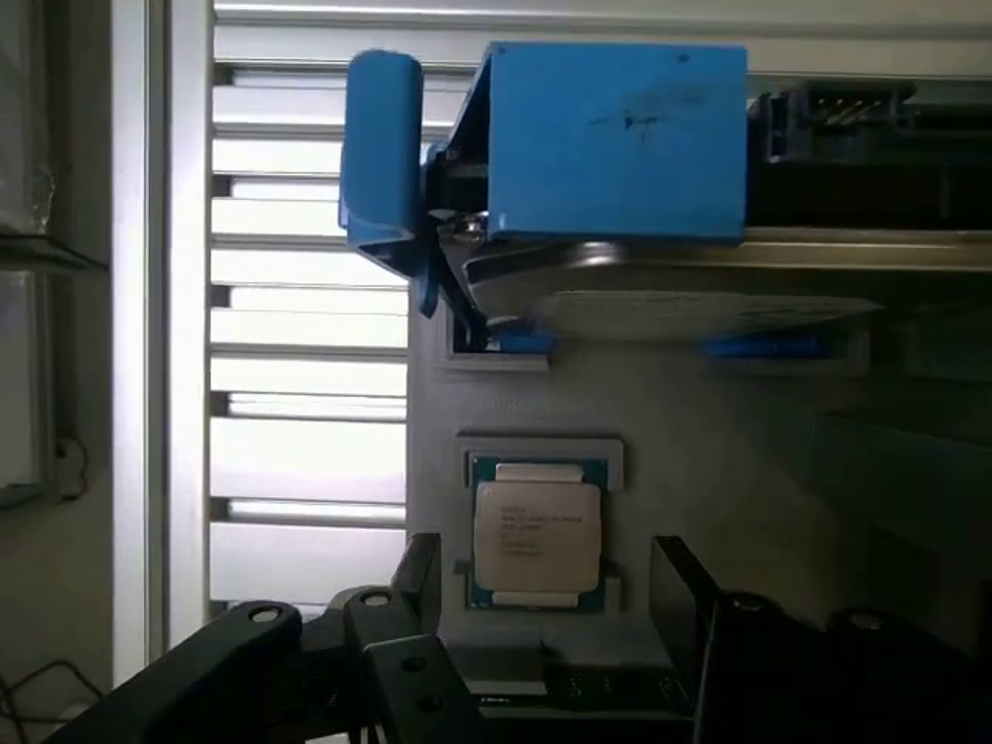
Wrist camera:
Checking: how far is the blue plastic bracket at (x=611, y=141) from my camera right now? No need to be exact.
The range from the camera to the blue plastic bracket at (x=611, y=141) is 6cm.
